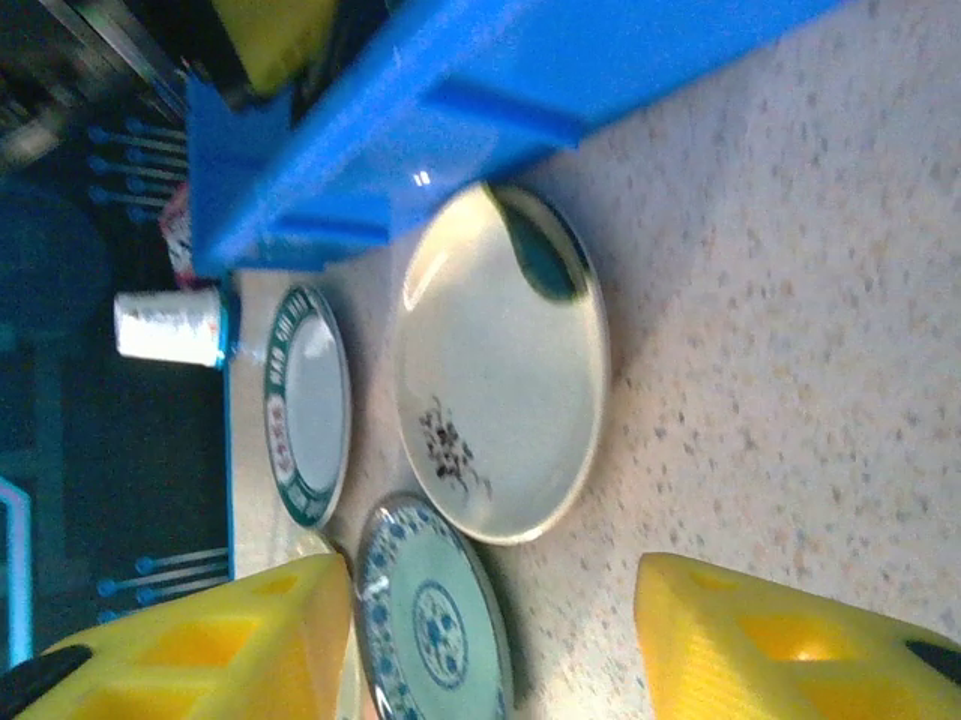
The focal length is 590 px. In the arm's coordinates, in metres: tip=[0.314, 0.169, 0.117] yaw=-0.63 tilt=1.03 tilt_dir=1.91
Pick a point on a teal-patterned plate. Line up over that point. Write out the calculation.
Teal-patterned plate: at (428, 615)
Spot straight below the gripper: (816, 504)
Error right in the picture ≈ -0.203 m
Error up in the picture ≈ -0.088 m
Picture right, in the arm's axes = (cos(yaw), sin(yaw)) = (cos(-0.63), sin(-0.63)) = (0.808, -0.589)
Picture up, in the arm's axes = (-sin(yaw), cos(yaw)) = (0.589, 0.808)
Move = error right × picture right + error up × picture up = -0.203 × (0.808, -0.589) + (-0.088) × (0.589, 0.808) = (-0.216, 0.048) m
Goal = tip + move = (0.314, 0.169) + (-0.216, 0.048) = (0.098, 0.217) m
Length of the move = √((-0.216)² + 0.048²) = 0.221 m
Already lined up (within 0.02 m)? 0.221 ≥ 0.02, so no
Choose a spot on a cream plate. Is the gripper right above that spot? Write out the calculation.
Cream plate: at (503, 368)
Spot straight below the gripper: (816, 504)
Error right in the picture ≈ -0.134 m
Error up in the picture ≈ 0.042 m
Picture right, in the arm's axes = (cos(yaw), sin(yaw)) = (cos(-0.63), sin(-0.63)) = (0.808, -0.589)
Picture up, in the arm's axes = (-sin(yaw), cos(yaw)) = (0.589, 0.808)
Move = error right × picture right + error up × picture up = -0.134 × (0.808, -0.589) + 0.042 × (0.589, 0.808) = (-0.084, 0.113) m
Goal = tip + move = (0.314, 0.169) + (-0.084, 0.113) = (0.230, 0.282) m
Length of the move = √((-0.084)² + 0.113²) = 0.141 m
Lined up (within 0.02 m)? 0.141 ≥ 0.02, so no
